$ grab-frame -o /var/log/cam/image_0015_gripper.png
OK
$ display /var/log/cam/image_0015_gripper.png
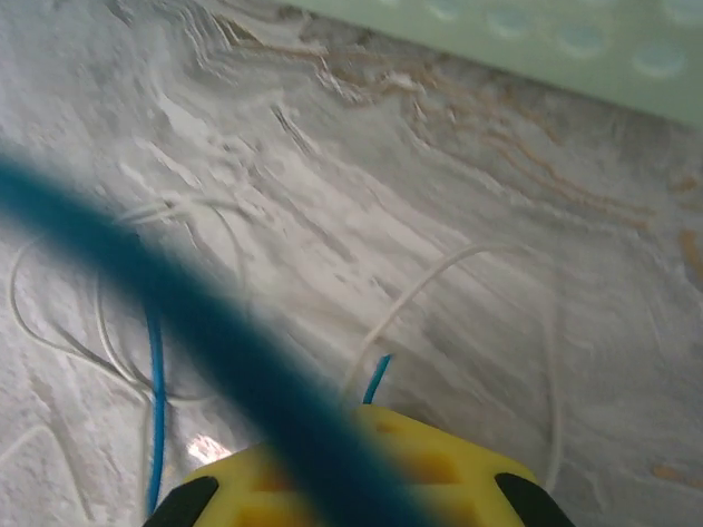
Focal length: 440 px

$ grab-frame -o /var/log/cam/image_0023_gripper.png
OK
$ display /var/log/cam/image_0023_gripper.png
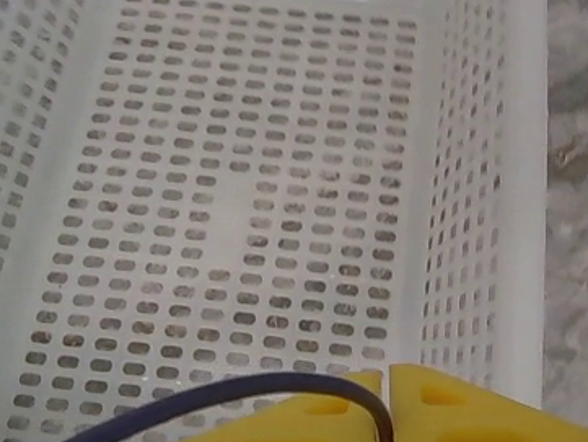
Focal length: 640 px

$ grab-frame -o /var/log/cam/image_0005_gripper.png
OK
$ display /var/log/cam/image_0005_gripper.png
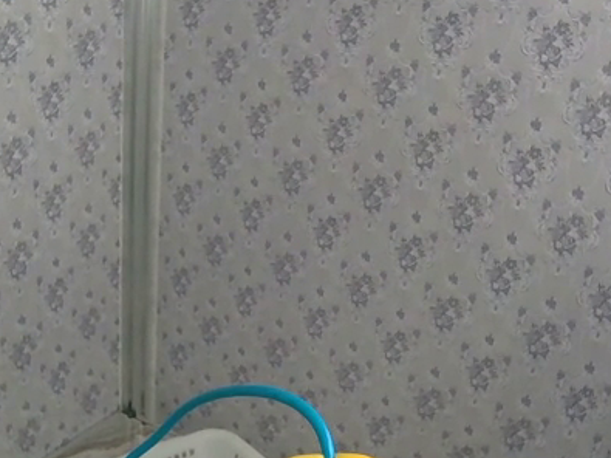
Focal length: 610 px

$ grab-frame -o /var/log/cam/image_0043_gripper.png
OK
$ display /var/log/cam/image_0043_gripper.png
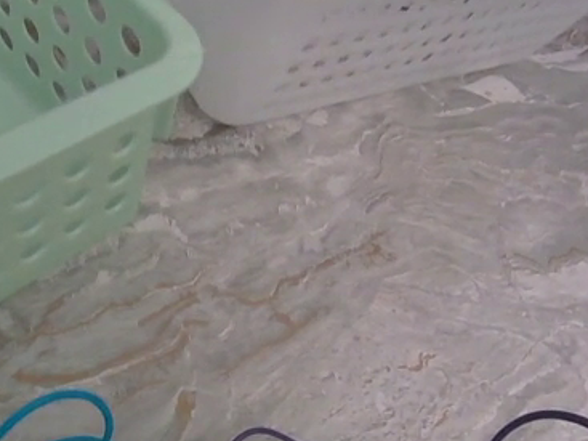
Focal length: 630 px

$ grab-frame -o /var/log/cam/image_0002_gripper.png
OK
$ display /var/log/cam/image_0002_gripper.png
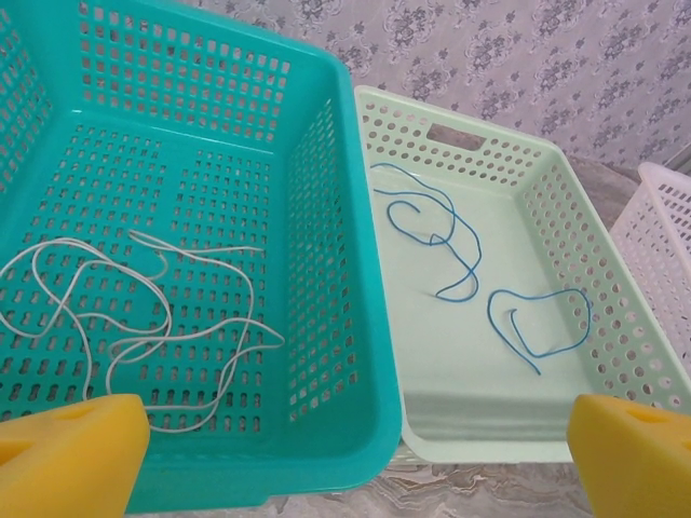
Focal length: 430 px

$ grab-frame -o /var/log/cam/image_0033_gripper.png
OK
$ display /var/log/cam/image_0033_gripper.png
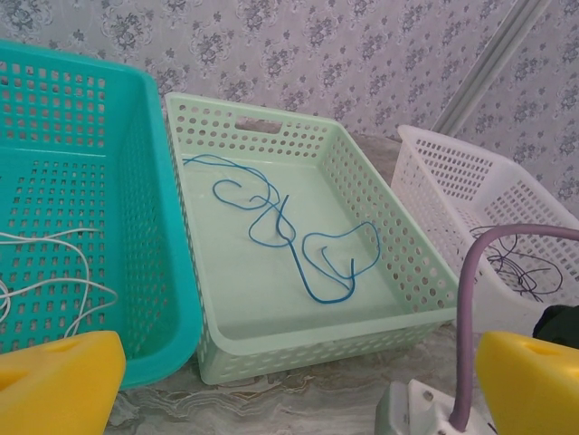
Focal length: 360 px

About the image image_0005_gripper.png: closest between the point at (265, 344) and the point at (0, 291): the point at (0, 291)
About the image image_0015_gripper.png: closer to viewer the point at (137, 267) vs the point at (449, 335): the point at (449, 335)
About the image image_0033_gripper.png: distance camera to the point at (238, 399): 278 mm
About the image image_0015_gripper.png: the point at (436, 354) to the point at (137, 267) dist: 93 mm
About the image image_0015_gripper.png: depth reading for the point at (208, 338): 121 mm
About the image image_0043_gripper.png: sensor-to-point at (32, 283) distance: 206 mm
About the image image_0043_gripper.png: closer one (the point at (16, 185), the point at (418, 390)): the point at (16, 185)
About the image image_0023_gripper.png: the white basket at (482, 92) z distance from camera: 262 mm
